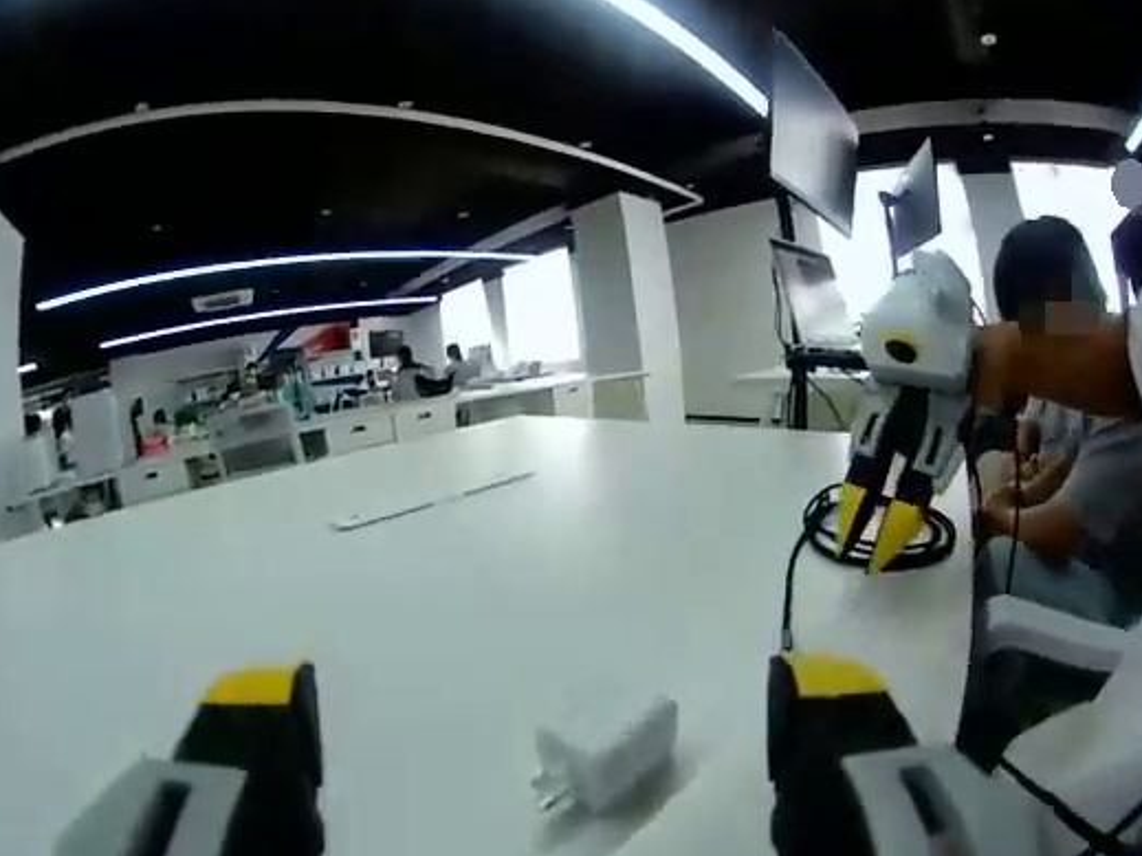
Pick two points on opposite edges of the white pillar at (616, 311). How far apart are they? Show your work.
True span ≈ 105.7 cm
Endpoints: (578, 315), (675, 305)
Span in pixels = sqrt((675 - 578)^2 + (315 - 305)^2) = 98 px
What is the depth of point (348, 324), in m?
5.69
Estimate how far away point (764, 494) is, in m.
0.47
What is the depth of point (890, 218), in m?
1.17
